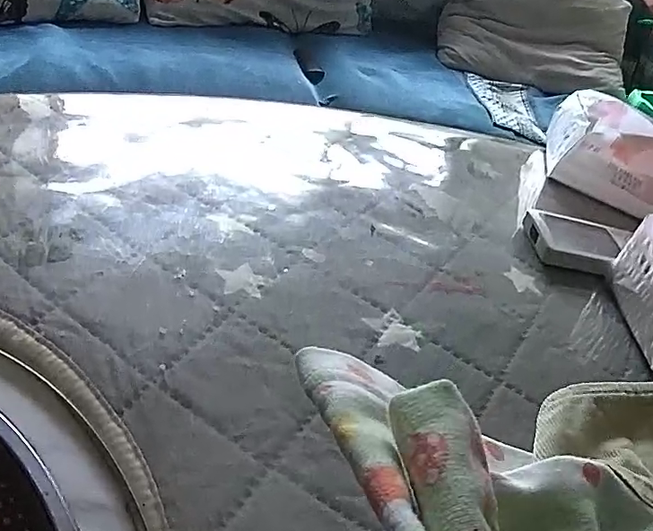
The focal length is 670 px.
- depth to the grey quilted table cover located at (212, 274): 29.7 cm.
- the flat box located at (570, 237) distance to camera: 39.3 cm.
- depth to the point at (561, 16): 179.5 cm.
